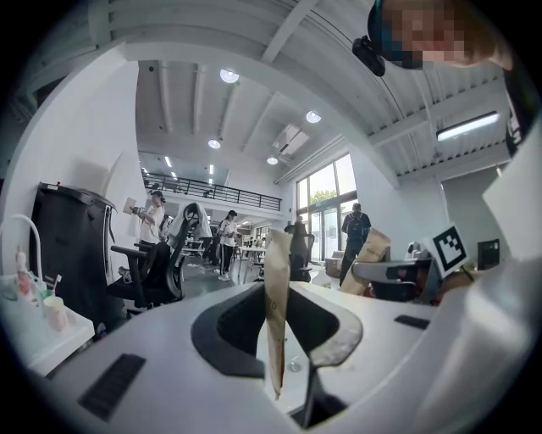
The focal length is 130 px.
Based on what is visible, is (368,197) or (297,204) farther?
(297,204)

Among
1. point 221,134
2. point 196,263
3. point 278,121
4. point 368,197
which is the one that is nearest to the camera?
point 368,197

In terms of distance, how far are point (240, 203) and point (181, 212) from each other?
17.755ft

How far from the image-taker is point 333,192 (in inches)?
182.95

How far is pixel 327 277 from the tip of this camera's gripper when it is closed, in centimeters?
64.5

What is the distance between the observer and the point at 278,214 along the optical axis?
6664 mm

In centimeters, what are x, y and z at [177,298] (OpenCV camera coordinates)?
(-70.6, 60.7, 72.6)

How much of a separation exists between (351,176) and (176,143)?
7869 mm

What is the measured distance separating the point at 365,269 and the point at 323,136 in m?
5.857

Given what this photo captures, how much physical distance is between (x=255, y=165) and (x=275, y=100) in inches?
135.30

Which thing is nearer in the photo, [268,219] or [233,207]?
[233,207]

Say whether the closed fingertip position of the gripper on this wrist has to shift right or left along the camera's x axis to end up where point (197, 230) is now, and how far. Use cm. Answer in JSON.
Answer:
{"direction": "left", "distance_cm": 66.2}

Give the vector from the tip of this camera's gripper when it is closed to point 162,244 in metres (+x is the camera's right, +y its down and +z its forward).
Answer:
(-0.895, 0.166, 0.723)

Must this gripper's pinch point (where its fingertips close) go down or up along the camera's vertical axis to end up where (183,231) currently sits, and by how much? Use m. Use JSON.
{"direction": "down", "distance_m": 0.054}

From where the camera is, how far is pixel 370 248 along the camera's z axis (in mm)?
186

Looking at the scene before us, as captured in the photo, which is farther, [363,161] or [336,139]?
[336,139]

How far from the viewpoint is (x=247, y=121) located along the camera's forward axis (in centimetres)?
468.9

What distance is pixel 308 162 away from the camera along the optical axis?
5142mm

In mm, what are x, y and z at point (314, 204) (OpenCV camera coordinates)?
(1855, -558, 5402)

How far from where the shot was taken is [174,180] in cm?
521.6

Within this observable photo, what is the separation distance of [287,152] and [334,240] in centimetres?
422.8

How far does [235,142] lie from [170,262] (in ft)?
21.602

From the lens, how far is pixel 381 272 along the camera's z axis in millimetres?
140

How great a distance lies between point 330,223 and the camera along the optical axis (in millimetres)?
4724

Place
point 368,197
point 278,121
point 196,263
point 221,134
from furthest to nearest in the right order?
point 221,134 > point 278,121 > point 196,263 > point 368,197

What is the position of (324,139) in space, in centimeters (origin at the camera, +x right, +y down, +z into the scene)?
(210.1, -312.0, 442.6)

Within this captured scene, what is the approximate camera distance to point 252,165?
655.8 centimetres
